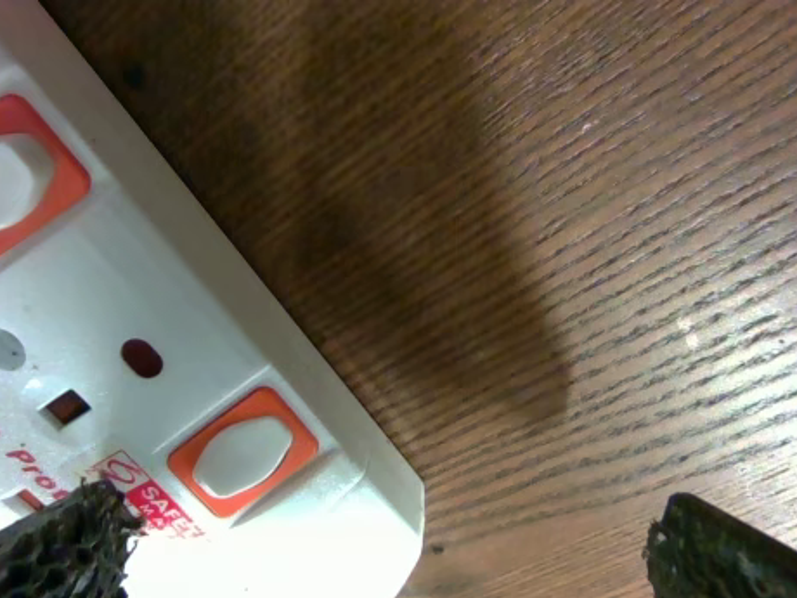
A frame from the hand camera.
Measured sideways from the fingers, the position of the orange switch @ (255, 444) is 0.02m to the left.
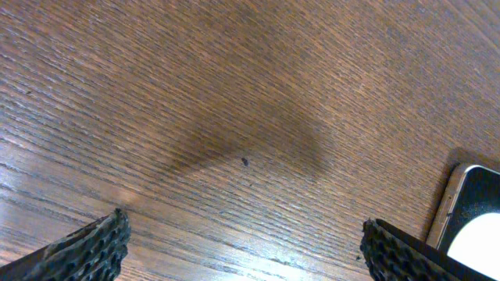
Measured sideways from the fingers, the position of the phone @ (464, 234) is 0.11m to the right.
